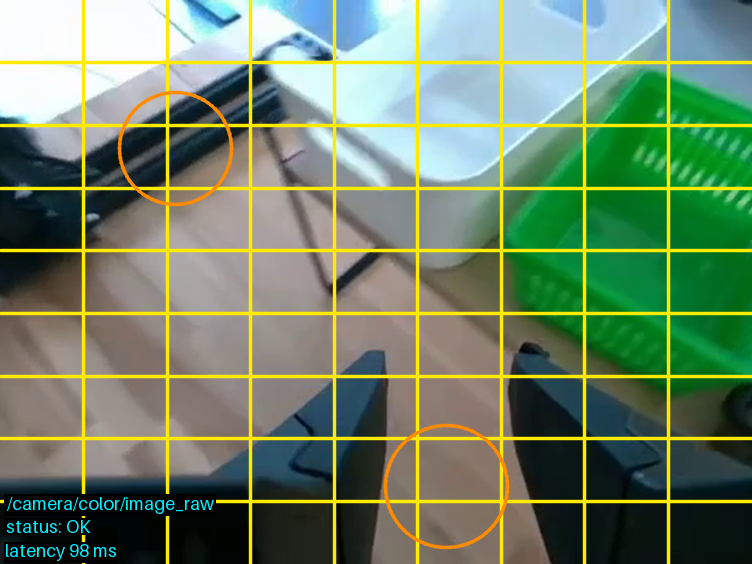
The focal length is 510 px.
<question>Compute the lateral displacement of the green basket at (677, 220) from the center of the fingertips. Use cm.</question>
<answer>15.6 cm to the right</answer>
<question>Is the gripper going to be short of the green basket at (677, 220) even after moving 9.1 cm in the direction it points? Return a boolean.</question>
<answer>true</answer>
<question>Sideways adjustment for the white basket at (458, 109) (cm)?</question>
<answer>2.9 cm to the right</answer>
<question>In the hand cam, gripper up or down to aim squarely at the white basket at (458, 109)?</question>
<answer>up</answer>
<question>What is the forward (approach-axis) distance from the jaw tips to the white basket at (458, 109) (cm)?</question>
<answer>29.3 cm</answer>
